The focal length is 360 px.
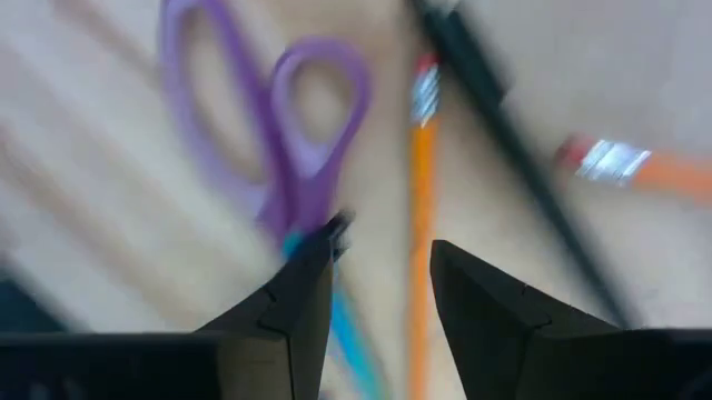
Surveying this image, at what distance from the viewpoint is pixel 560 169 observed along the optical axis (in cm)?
11.0

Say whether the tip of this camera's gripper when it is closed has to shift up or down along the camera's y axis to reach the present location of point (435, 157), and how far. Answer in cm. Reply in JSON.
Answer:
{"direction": "up", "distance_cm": 3.2}

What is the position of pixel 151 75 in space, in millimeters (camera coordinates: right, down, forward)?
(-79, -48, 140)

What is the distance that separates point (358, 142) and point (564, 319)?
0.08 m

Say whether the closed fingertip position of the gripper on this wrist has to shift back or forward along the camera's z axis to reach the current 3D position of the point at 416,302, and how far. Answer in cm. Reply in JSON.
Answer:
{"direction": "forward", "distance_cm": 3.5}

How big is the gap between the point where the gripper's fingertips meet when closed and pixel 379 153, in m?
0.04

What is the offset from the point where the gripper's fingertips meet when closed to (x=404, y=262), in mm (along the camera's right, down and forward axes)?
(9, 6, 31)

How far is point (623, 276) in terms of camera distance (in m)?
0.12

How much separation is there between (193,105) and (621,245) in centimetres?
15.8

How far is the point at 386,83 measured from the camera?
116mm

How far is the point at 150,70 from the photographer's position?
14.0 centimetres

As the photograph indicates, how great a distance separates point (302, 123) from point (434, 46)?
0.05 metres

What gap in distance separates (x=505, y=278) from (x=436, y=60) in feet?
0.22

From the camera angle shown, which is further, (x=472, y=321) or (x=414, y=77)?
(x=414, y=77)

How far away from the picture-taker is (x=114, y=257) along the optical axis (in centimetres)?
18.9

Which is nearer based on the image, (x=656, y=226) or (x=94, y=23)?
(x=656, y=226)

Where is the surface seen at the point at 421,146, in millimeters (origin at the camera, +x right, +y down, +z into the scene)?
(22, -17, 118)

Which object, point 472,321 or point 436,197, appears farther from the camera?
point 436,197

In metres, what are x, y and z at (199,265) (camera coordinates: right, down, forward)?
(-0.074, 0.032, 0.174)

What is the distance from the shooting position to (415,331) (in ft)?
0.49

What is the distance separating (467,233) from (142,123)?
138mm

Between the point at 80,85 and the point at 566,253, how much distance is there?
201 millimetres

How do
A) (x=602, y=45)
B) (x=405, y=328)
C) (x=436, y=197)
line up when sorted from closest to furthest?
(x=602, y=45) < (x=436, y=197) < (x=405, y=328)

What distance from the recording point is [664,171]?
0.10 meters

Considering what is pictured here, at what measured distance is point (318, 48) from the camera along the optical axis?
0.12 metres

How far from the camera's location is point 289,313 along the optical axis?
0.209 ft

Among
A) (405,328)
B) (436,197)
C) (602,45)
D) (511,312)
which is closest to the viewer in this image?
(511,312)
